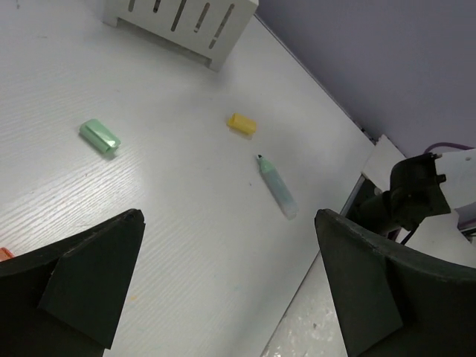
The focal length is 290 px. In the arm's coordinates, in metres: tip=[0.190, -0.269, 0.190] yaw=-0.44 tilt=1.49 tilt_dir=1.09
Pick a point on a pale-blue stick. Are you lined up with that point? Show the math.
Pale-blue stick: at (277, 187)
Going straight down, the gripper lands at: (146, 291)
Error right in the picture ≈ 0.160 m
Error up in the picture ≈ 0.163 m
Picture right, in the arm's axes = (cos(yaw), sin(yaw)) = (cos(-0.44), sin(-0.44)) = (0.905, -0.426)
Picture up, in the arm's axes = (-sin(yaw), cos(yaw)) = (0.426, 0.905)
Move = error right × picture right + error up × picture up = 0.160 × (0.905, -0.426) + 0.163 × (0.426, 0.905) = (0.214, 0.079) m
Goal = tip + move = (0.190, -0.269) + (0.214, 0.079) = (0.404, -0.190) m
Distance to move = √(0.214² + 0.079²) = 0.228 m
Lined up (within 0.02 m)? 0.228 ≥ 0.02, so no
